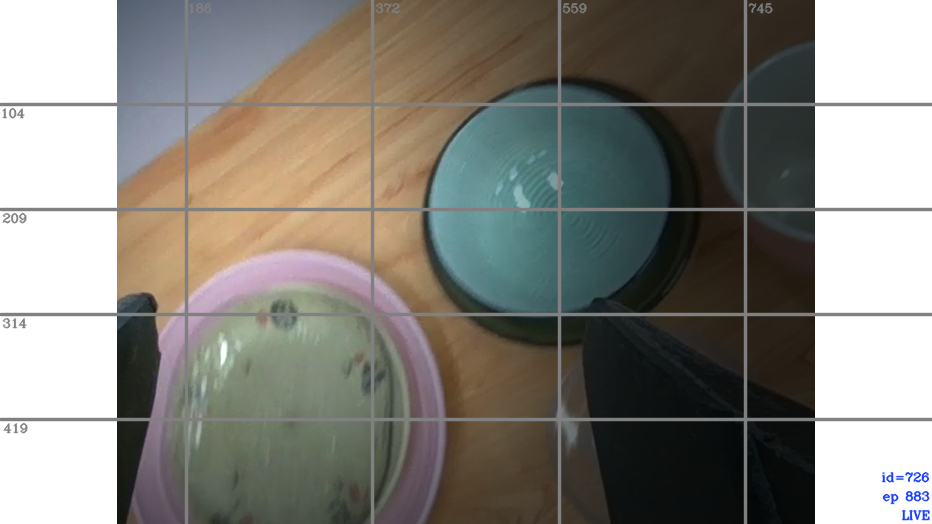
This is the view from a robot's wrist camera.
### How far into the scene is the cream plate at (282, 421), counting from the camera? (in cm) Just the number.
47.5

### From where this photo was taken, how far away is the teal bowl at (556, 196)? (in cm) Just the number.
44.0

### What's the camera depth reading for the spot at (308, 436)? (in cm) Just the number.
46.8

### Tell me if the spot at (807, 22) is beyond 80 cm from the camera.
No

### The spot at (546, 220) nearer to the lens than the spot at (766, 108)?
No

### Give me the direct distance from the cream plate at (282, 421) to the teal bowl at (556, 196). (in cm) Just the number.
19.8

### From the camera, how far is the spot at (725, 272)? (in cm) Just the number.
42.9

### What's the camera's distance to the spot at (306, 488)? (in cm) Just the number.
46.0

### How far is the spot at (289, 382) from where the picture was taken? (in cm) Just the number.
47.9

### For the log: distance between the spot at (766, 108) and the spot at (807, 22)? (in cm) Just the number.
12.0

